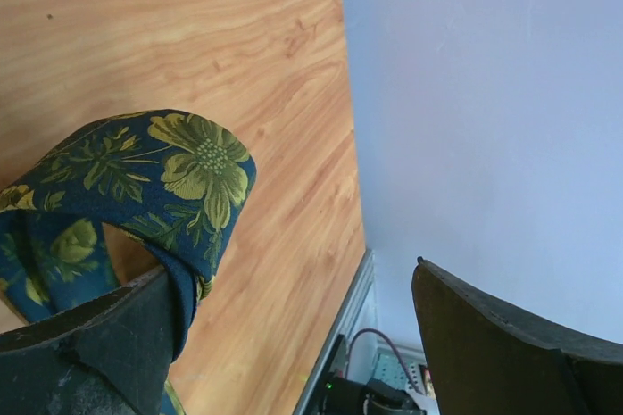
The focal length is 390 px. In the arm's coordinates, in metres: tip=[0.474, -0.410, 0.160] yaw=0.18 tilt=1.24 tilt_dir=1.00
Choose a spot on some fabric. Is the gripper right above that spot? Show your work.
Fabric: pixel (148, 173)
Spot straight below the gripper: (95, 235)
Error right in the image ~ -0.033 m (measured in the arm's xy plane; from this camera angle, the point appears right of the landing spot)
Error up in the image ~ 0.035 m
Image right, in the arm's axes = (cos(yaw), sin(yaw)) = (cos(0.18), sin(0.18)) = (0.984, 0.179)
Image up, in the arm's axes = (-sin(yaw), cos(yaw)) = (-0.179, 0.984)
Move = error right * image right + error up * image up = -0.033 * (0.984, 0.179) + 0.035 * (-0.179, 0.984) = (-0.039, 0.029) m
Goal = tip + move = (0.474, -0.410) + (-0.039, 0.029) = (0.435, -0.381) m
Distance to move = sqrt((-0.039)**2 + 0.029**2) = 0.049 m
Lined up (within 0.02 m)? 0.049 >= 0.02, so no
